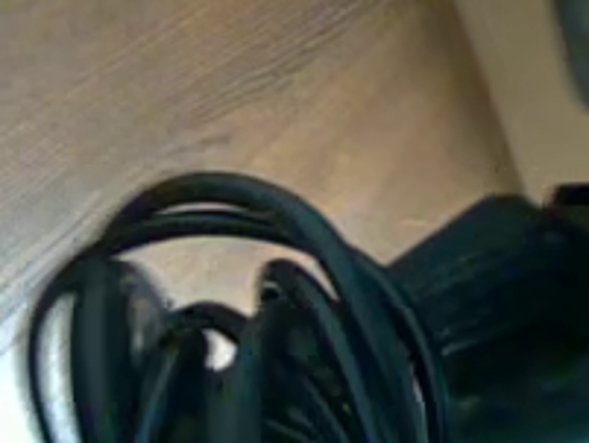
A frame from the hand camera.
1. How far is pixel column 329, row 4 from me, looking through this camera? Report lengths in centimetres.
Somewhere near 66.2 centimetres.
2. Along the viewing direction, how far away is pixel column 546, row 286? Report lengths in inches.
Looks like 6.3 inches.
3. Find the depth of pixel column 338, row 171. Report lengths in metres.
Depth: 0.635 metres.
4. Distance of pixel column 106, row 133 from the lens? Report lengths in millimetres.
It's 472 millimetres away.
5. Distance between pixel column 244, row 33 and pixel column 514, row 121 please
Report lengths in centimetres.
Best guess: 37.3 centimetres.
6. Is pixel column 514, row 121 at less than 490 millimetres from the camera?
No.
